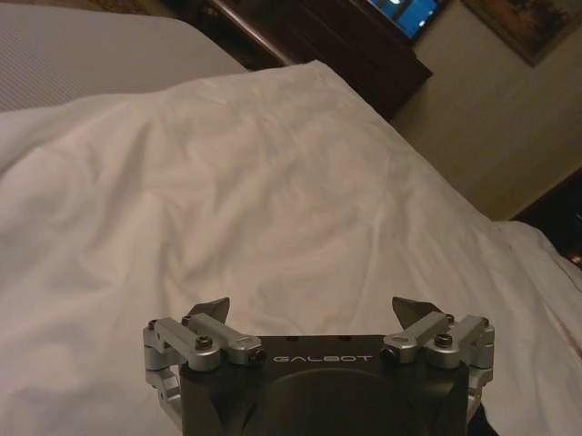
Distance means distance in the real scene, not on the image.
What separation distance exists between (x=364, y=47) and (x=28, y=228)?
272.4 centimetres

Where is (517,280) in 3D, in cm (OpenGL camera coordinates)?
(57.9, -14.8, -91.7)

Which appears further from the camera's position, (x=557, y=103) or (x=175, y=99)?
(x=557, y=103)

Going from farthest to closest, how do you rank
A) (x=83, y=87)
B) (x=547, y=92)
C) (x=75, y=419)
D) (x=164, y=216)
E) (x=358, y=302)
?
(x=547, y=92) > (x=83, y=87) > (x=358, y=302) > (x=164, y=216) > (x=75, y=419)

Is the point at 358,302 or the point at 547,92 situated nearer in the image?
the point at 358,302

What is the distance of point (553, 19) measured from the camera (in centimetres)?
261.7

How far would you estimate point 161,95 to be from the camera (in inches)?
19.72

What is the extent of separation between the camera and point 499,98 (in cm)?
292.2

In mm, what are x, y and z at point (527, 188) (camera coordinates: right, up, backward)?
(2090, 306, -3166)

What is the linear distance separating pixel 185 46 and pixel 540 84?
2.90 meters

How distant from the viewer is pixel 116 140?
0.36 metres

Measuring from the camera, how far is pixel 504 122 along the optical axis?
9.803ft

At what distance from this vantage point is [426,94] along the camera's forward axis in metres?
3.04

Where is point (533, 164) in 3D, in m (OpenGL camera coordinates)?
(2.076, 0.502, -3.072)

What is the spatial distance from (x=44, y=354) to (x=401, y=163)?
100.4 centimetres

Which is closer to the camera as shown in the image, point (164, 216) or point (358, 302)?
point (164, 216)

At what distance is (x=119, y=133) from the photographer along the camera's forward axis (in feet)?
1.21

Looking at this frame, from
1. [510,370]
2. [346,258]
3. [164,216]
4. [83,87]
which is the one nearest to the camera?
[164,216]

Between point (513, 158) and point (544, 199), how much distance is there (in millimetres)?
451

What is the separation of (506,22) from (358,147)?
267.8 cm

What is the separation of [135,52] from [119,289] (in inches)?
33.24

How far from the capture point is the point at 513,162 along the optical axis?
10.180ft

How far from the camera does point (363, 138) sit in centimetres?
96.0
